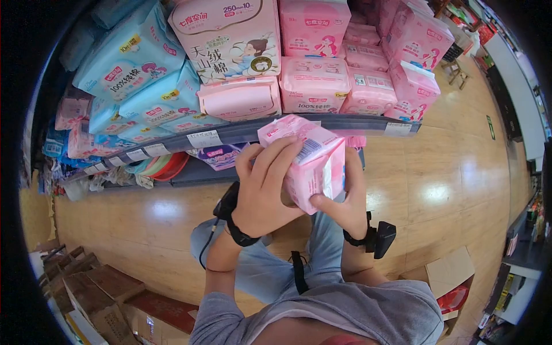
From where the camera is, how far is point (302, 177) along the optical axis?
175mm

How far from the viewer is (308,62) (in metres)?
0.215

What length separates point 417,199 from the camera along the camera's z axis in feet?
2.626

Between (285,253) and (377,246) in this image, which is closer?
(377,246)

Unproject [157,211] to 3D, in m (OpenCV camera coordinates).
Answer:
(-0.809, 0.185, 0.862)

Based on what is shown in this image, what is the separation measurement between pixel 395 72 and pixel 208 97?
28.2cm

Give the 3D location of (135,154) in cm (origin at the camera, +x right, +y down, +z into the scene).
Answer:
(-38.6, -7.0, 31.8)

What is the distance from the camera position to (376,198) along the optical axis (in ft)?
2.694

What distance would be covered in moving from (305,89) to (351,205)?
170 mm

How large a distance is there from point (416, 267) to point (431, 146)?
0.779m

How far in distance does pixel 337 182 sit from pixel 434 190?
102.6cm

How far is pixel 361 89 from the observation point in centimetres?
21.8

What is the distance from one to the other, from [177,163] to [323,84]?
677 millimetres

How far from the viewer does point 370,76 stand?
0.217 meters

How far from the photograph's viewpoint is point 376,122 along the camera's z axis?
0.297 m

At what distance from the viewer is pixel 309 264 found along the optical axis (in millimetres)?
547

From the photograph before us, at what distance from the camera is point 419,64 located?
0.589 feet

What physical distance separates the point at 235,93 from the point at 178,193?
34.94 inches

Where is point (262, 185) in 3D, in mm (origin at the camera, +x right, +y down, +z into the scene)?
(-26, 4, 184)
